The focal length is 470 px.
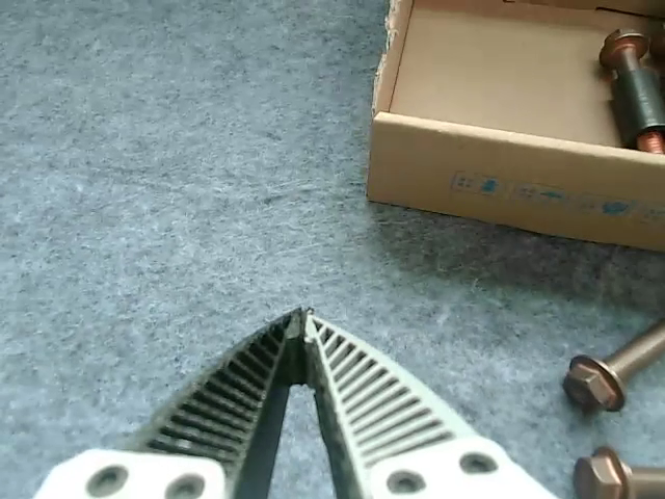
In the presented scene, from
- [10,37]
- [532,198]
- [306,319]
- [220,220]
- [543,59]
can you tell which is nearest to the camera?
[306,319]

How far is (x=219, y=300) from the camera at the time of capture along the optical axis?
0.184 m

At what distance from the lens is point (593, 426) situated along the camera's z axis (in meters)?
0.160

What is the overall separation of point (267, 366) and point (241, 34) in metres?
0.210

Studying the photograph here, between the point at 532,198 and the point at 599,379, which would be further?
the point at 532,198

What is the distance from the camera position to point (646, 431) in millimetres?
158

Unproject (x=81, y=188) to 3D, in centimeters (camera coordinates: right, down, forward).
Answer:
(-11.3, -2.8, 21.2)

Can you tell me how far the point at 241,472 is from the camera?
7.8 cm

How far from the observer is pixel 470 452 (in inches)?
3.03

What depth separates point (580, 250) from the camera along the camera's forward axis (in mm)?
190

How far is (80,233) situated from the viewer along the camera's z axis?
201 millimetres

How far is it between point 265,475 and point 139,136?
183 millimetres

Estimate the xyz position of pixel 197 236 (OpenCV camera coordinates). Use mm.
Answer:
(-57, -6, 198)

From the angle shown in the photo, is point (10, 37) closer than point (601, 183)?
No

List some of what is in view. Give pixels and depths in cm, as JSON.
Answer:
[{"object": "box", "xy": [499, 177], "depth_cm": 16.9}]

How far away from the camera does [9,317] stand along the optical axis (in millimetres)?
184

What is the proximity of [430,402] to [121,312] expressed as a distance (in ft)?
0.449

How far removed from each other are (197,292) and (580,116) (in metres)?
0.190
